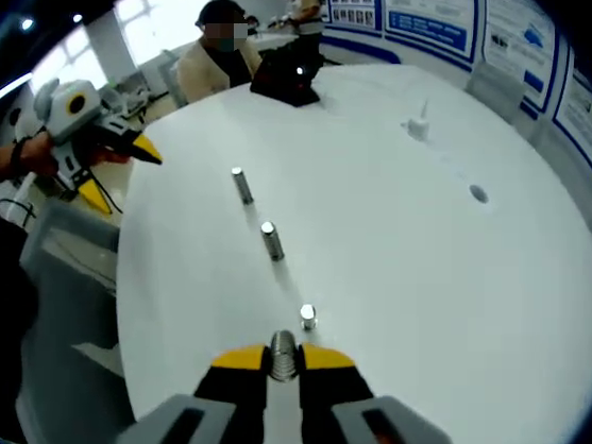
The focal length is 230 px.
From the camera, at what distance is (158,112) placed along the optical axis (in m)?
2.618

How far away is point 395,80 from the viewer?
1.955 feet

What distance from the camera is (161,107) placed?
8.975ft

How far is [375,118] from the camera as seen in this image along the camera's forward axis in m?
0.422

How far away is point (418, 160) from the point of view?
0.334 m

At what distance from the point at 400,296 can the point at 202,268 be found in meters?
0.231

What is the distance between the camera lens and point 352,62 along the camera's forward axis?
254.4 centimetres

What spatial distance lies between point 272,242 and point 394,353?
0.168m

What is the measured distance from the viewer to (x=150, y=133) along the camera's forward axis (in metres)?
0.526

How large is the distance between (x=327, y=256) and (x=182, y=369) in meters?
0.208

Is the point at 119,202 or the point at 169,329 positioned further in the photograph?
the point at 119,202

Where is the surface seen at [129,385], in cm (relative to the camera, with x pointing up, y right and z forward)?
(-19.5, -20.3, 15.7)

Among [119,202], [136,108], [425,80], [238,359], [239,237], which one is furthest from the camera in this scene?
[136,108]

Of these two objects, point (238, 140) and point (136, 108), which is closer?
point (238, 140)

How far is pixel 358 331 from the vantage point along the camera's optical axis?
0.194 metres

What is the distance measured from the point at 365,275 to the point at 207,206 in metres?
0.234

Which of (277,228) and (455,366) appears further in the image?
(277,228)

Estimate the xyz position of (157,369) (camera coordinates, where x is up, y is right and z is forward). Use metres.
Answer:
(-0.164, -0.156, 0.175)

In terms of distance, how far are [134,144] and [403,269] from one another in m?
0.342

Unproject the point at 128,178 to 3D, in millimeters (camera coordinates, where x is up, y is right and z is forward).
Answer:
(479, -1683, 1765)

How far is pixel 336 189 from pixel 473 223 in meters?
0.217

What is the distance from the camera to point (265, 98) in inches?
20.86

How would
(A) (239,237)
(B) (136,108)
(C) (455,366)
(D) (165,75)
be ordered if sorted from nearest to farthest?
1. (C) (455,366)
2. (A) (239,237)
3. (D) (165,75)
4. (B) (136,108)
